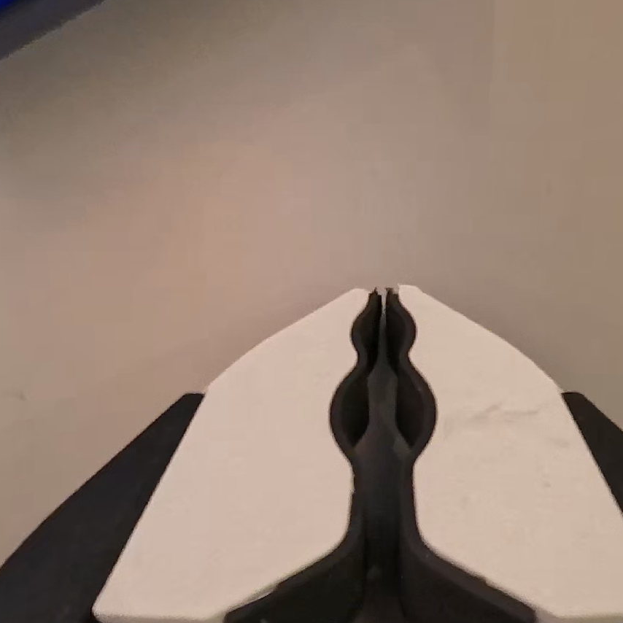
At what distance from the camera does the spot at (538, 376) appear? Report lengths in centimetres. about 9.3 cm
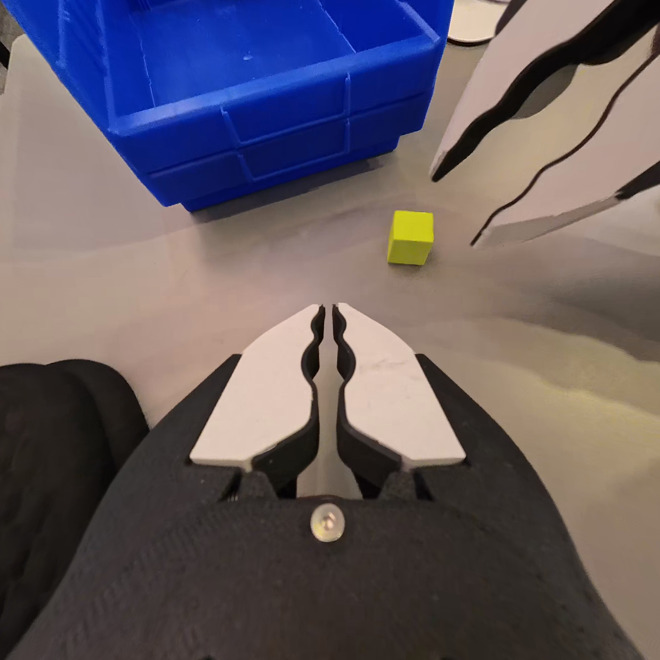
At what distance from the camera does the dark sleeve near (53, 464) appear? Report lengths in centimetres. about 12.5 cm
